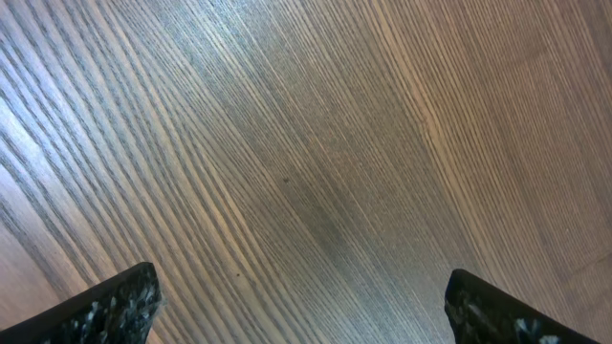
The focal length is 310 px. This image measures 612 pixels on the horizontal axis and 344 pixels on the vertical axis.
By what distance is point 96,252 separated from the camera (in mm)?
176

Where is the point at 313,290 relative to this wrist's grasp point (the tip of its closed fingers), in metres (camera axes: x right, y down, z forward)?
(0.005, 0.043, 0.105)

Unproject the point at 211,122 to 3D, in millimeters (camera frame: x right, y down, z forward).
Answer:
(-54, -28, 175)

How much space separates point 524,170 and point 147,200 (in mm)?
244

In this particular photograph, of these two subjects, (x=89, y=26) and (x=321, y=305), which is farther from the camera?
(x=321, y=305)

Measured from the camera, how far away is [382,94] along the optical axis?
188 millimetres

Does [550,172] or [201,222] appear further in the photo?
[550,172]

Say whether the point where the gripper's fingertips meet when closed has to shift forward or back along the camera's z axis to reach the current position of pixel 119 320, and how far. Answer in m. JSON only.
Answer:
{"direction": "back", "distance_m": 0.019}

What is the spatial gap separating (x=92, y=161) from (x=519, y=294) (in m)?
0.297

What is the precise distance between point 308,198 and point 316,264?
0.143ft

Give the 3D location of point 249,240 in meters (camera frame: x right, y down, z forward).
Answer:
(-0.035, 0.041, 0.189)

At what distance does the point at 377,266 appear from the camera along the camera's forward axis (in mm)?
205

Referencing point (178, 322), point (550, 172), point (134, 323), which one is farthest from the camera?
point (550, 172)

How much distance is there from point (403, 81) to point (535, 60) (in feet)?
0.308

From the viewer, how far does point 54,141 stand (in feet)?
0.539

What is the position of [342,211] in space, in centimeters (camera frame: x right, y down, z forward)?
(2.3, 2.4, 19.5)

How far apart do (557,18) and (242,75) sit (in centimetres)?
20.6

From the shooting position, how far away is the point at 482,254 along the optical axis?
21.7 centimetres

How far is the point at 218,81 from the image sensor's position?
0.172m

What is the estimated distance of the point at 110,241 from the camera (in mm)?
177

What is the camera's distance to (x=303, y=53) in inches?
6.99

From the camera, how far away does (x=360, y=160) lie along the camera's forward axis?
0.192m

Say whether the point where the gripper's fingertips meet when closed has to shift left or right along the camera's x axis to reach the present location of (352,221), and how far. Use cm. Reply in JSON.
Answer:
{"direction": "right", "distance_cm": 3.0}

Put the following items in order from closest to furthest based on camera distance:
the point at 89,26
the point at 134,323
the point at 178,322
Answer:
the point at 134,323
the point at 89,26
the point at 178,322

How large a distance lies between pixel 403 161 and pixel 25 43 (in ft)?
0.707

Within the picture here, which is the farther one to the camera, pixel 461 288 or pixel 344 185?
pixel 344 185

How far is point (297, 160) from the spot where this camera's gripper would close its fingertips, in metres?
0.100
